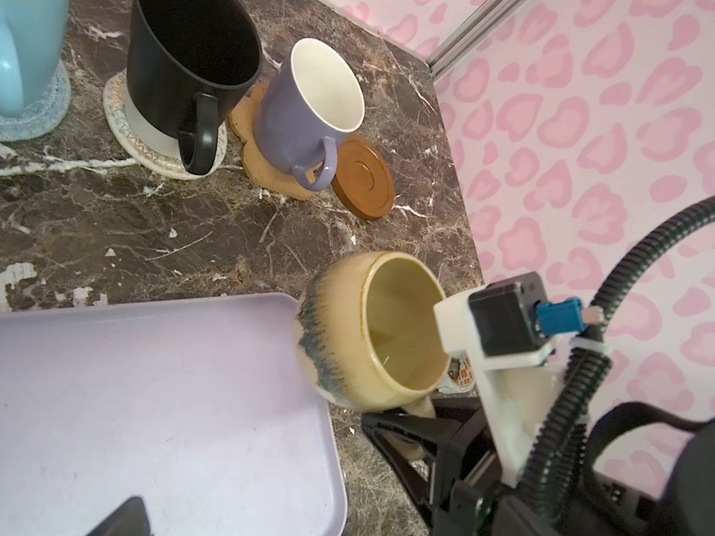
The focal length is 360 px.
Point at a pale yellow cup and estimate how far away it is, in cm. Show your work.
Pixel: (369, 350)
Endpoints: (366, 410), (380, 252)
Size in the image = √((380 - 366)² + (410 - 252)²) = 159 px
Real size ≈ 9.3 cm
Depth = focal length × real size / size in the image = 360 × 9.3 / 159 = 21.1 cm
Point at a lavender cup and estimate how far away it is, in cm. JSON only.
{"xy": [305, 131], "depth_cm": 33.5}
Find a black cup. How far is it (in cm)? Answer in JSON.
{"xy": [193, 52], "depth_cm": 30.2}
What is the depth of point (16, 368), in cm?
23.0
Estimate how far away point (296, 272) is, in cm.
38.4
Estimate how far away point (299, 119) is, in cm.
32.8
